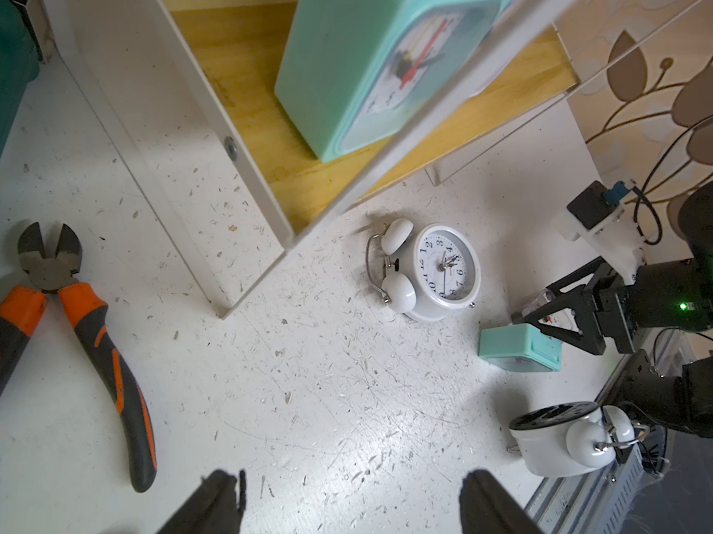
If the image is covered over from the top downward, is the mint clock at [378, 44] hidden before the pliers at [17, 314]?
A) yes
B) no

A)

To stretch a string straight from the camera to one object, which needs the longer string, the mint clock at [378, 44] or the pliers at [17, 314]?
A) the pliers
B) the mint clock

A)

In image terms, which way, left or right, should the gripper shift to go from the mint clock at [378, 44] over to the pliers at [17, 314]?
A) left
B) right

A)

If a portrait-mode effect kept the foreground crisp and blurred the background, which of the pliers at [17, 314] or the mint clock at [378, 44] would end up sharper?
A) the pliers
B) the mint clock

B)

Horizontally speaking, is the mint clock at [378, 44] between the pliers at [17, 314] and the left edge of the image?
A) no
B) yes

A)

